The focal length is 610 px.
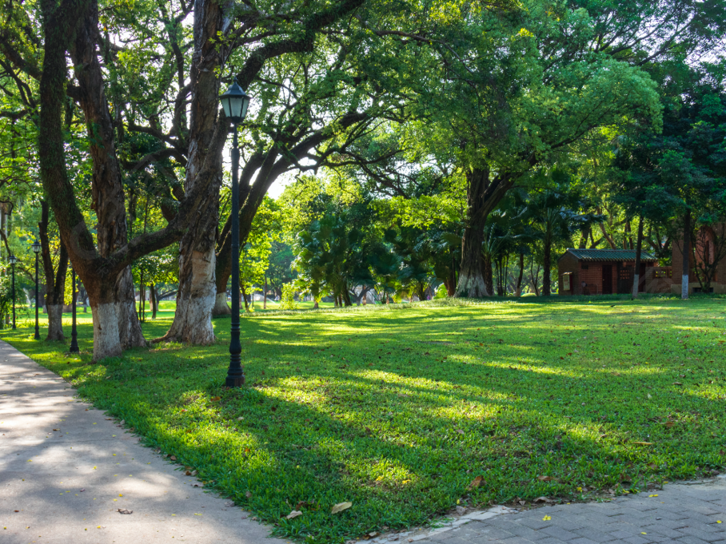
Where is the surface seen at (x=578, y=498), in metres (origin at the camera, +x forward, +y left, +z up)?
(4.77, -1.71, -1.80)

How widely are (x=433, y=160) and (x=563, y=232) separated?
906cm

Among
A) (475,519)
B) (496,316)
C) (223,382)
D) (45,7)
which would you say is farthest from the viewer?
(496,316)

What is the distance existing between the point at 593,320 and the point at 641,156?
1462cm

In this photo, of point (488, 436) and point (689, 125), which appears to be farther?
point (689, 125)

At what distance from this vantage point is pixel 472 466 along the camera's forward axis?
538cm

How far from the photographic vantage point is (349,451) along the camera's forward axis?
19.1 feet

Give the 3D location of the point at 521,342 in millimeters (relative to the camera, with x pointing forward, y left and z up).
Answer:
(13431, -3538, -1568)

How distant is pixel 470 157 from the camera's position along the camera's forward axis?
2441 cm

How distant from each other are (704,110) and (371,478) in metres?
29.7

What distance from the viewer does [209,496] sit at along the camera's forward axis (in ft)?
16.7

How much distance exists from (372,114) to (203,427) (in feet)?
45.1

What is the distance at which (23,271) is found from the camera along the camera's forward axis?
133ft

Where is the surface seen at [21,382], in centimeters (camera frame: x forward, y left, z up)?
(1178, 654, -211)

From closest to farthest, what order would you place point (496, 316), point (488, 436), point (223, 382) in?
point (488, 436)
point (223, 382)
point (496, 316)

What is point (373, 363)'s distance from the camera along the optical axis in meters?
10.9

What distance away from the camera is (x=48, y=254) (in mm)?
21171

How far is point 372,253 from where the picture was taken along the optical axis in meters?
43.6

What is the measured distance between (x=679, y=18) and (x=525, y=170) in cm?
994

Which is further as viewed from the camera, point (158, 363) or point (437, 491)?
point (158, 363)

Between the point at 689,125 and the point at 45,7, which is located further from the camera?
the point at 689,125

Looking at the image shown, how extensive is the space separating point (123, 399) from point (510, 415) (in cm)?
571

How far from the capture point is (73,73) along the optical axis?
14877 millimetres
